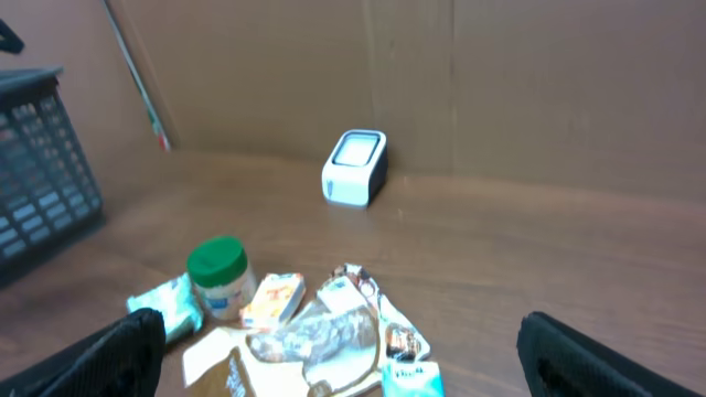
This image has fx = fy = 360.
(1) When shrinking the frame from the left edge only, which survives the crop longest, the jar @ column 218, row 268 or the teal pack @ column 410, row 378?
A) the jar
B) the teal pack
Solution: B) the teal pack
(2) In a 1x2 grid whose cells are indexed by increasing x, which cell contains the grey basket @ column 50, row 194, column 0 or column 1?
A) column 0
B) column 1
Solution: A) column 0
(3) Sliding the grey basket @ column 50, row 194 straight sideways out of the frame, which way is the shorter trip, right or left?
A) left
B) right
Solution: A) left
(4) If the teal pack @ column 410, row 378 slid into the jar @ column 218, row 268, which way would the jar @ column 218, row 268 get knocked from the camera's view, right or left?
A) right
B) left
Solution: B) left
